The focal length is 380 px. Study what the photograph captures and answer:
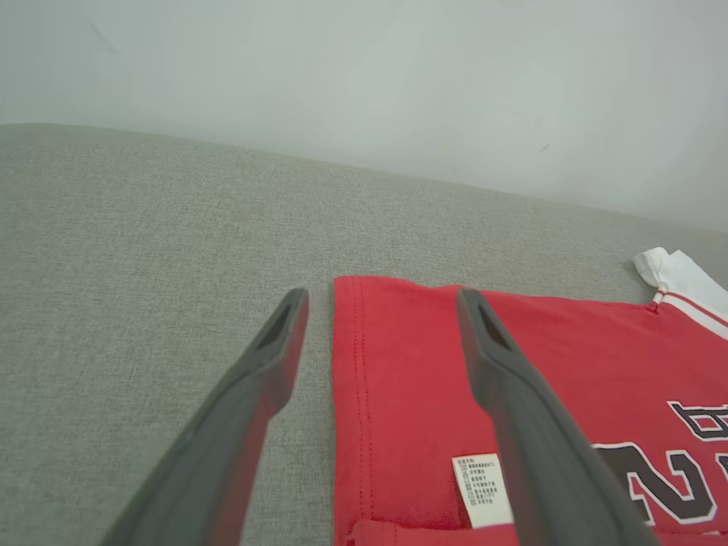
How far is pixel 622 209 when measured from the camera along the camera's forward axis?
0.627 metres

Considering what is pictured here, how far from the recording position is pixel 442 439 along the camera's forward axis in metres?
0.187

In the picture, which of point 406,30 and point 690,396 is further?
point 406,30

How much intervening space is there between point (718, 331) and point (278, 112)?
0.504 meters

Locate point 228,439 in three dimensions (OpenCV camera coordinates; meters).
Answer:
(-0.023, 0.029, 0.065)

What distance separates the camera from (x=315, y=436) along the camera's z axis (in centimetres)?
17.8

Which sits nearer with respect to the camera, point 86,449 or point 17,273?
point 86,449

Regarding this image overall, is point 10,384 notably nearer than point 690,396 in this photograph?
Yes

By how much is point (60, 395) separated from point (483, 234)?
0.292m

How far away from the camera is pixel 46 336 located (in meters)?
0.184

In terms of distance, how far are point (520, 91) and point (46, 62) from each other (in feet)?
1.828

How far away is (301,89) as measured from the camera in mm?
441

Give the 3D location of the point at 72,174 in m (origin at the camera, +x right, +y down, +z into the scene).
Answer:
(-0.209, -0.070, 0.264)

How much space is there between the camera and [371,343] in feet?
0.695

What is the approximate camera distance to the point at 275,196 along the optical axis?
290mm

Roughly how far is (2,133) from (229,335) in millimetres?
285

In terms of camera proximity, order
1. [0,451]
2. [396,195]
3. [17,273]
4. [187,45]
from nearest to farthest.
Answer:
[0,451]
[17,273]
[396,195]
[187,45]

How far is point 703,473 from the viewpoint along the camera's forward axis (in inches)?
8.13

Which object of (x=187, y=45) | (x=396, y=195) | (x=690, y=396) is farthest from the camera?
(x=187, y=45)

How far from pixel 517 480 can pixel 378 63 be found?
1.502ft

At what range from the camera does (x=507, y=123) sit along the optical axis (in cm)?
49.2

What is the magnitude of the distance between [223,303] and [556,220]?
0.327 meters

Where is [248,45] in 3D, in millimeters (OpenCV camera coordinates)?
(-128, -251, 402)
